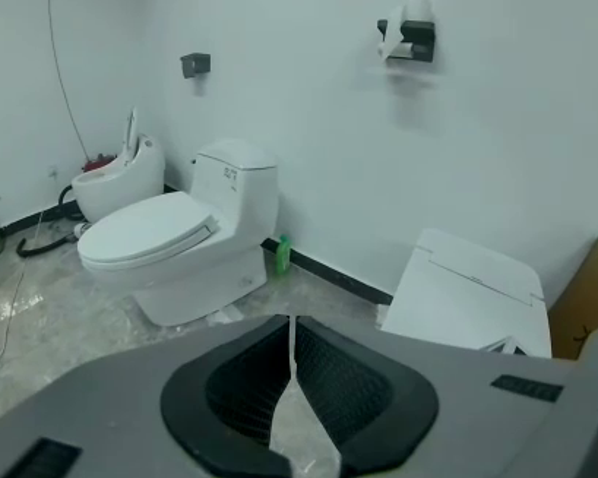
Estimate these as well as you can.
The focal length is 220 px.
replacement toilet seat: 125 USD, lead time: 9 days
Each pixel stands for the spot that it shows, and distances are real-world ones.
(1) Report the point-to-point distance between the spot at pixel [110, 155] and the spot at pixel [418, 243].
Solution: Approx. 89.7 inches
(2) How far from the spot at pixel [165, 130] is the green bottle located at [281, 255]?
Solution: Approx. 58.0 inches
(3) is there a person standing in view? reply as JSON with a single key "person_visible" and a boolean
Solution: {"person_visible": false}
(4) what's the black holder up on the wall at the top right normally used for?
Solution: It holds a roll of toilet paper so people can tear some off.
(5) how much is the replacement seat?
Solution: 125 USD
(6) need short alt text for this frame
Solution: Gripper camera view of several toilets
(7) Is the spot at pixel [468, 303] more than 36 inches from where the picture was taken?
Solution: No
